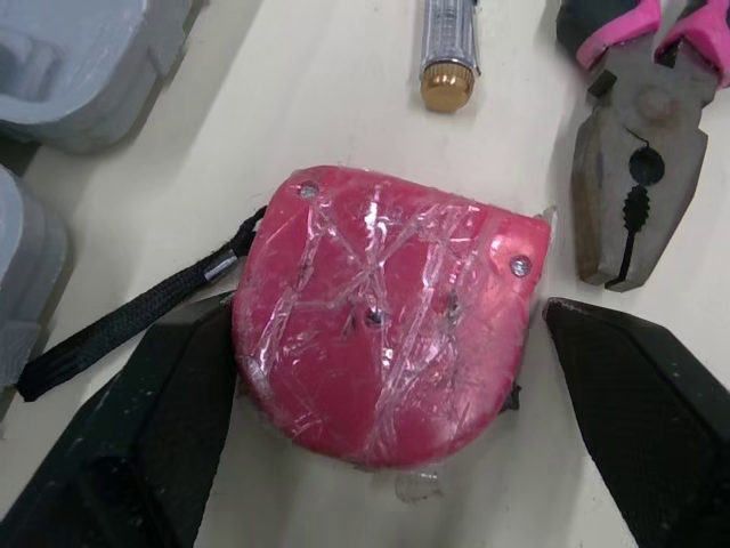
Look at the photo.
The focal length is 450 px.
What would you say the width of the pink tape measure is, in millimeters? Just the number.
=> 56
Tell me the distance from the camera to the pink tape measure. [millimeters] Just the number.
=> 81
